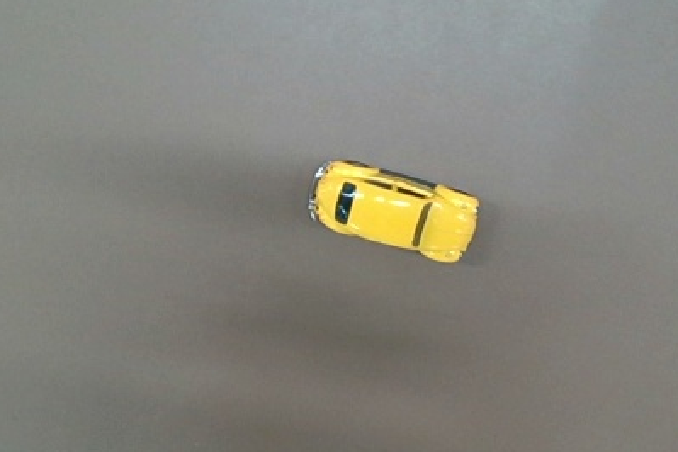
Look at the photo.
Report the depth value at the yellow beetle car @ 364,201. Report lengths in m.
0.409 m
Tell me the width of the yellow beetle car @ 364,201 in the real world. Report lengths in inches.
1.8 in
